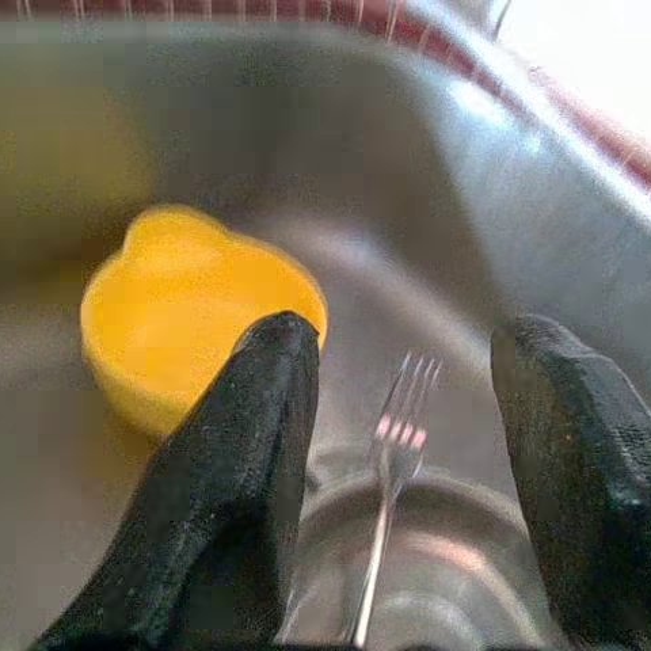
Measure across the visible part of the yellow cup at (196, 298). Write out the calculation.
Actual size ≈ 10.5 cm
Edges: (89, 362), (278, 251)
Apparent size = √((278 − 89)² + (362 − 251)²) = 219 px
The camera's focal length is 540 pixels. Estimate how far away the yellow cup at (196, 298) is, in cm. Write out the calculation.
Depth = focal length × actual size / apparent size = 540 × 10.5 / 219 = 25.9 cm
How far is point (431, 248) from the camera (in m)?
0.339
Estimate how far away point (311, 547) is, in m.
0.218
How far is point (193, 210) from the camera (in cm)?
29.7
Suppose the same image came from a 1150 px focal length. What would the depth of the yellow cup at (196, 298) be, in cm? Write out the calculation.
Depth = focal length × actual size / apparent size = 1150 × 10.5 / 219 = 55.1 cm
